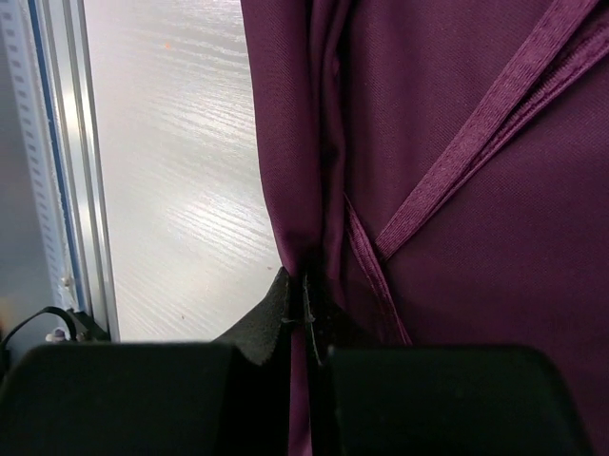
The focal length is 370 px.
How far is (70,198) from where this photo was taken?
29.6 centimetres

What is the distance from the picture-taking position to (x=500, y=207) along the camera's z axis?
0.340 ft

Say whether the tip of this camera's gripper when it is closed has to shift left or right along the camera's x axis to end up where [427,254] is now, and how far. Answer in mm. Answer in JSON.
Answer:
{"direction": "right", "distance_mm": 42}

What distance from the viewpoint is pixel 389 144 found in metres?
0.119

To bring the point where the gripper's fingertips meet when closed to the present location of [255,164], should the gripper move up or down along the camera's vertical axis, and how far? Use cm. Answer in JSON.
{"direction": "up", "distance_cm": 4.8}

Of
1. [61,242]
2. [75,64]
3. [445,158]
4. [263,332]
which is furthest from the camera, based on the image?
[61,242]

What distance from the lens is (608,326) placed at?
9.6cm

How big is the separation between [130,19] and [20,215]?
1.018 ft

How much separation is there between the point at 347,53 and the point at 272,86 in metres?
0.027

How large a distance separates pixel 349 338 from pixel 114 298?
10.67 inches

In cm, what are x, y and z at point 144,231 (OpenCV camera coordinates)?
(-10.2, 0.2, 24.0)

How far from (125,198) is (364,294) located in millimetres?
182

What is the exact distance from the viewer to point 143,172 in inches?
8.72

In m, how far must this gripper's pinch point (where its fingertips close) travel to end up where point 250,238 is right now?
0.038

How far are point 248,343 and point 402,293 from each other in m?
0.068

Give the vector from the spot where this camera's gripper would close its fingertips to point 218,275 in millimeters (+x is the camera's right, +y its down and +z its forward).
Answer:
(-43, 5, 51)

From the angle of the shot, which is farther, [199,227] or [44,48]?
[44,48]

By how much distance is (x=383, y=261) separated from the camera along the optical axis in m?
0.130

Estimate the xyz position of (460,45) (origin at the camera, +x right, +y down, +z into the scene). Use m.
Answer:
(0.043, -0.050, 0.100)

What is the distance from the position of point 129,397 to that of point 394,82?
110 millimetres

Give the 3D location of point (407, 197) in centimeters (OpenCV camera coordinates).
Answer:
(3.4, -1.0, 11.9)

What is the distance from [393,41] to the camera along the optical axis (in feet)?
0.363

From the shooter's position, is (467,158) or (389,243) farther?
(389,243)

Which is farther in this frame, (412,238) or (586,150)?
(412,238)

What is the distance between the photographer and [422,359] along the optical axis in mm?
34

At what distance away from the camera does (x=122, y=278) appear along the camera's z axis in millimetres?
281

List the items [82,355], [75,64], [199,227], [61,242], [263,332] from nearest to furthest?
[82,355] < [263,332] < [199,227] < [75,64] < [61,242]
